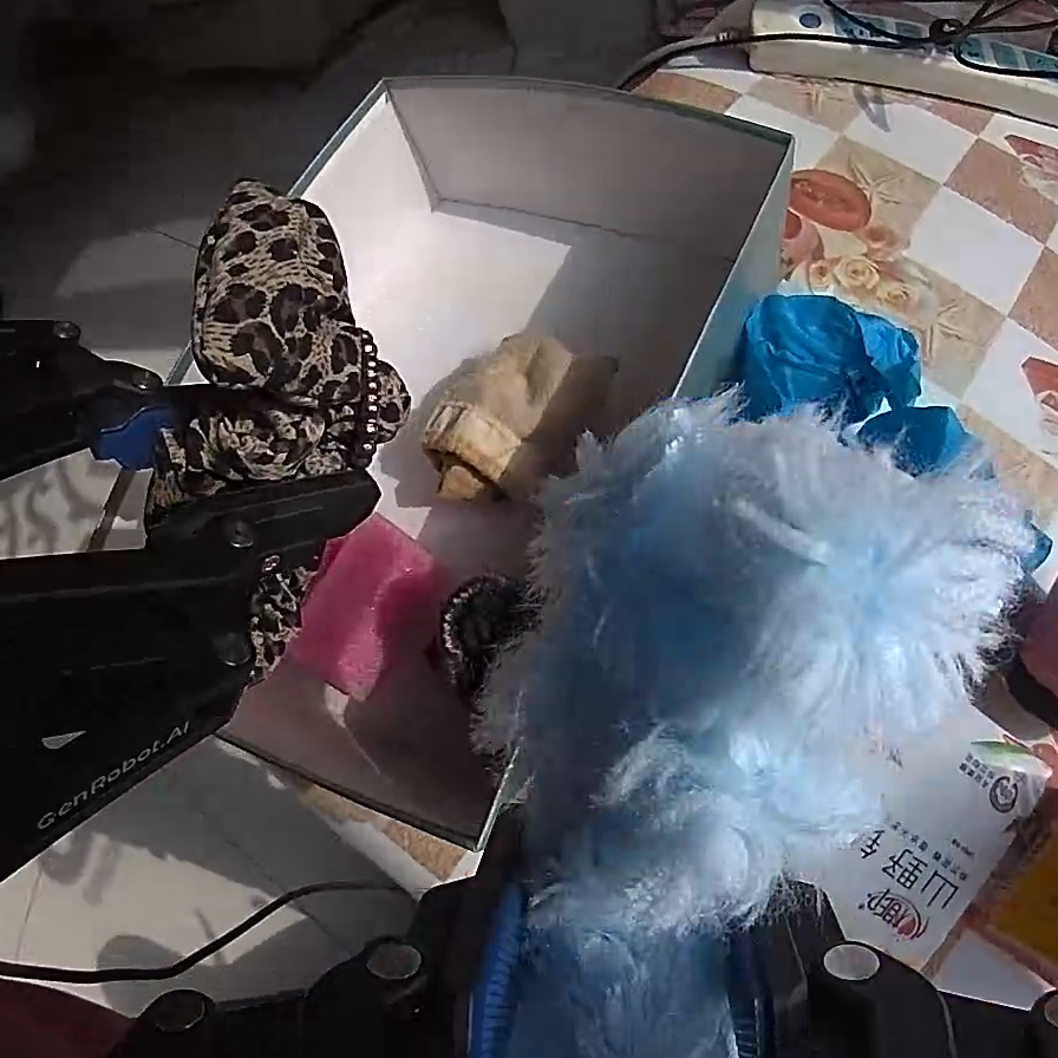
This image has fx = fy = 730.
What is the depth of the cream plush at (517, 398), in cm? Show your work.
Actual size ≈ 7.9 cm
Edges: (446, 499), (558, 342)
Size in the image = √((558 - 446)² + (499 - 342)²) = 193 px
Depth = focal length × actual size / size in the image = 730 × 7.9 / 193 = 29.9 cm
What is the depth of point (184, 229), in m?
1.112
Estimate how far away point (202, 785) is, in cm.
93.4
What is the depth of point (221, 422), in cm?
12.9
